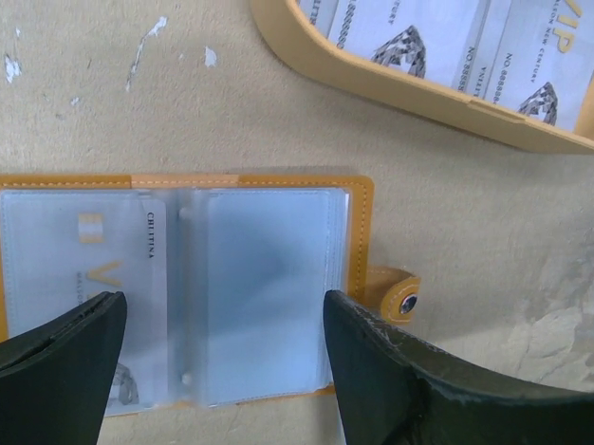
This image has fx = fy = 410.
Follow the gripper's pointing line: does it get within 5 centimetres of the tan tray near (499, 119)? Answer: No
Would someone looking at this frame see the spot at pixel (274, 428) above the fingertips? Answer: No
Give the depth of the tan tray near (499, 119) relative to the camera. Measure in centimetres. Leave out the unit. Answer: 14.6
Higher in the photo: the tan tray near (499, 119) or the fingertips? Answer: The tan tray near (499, 119)
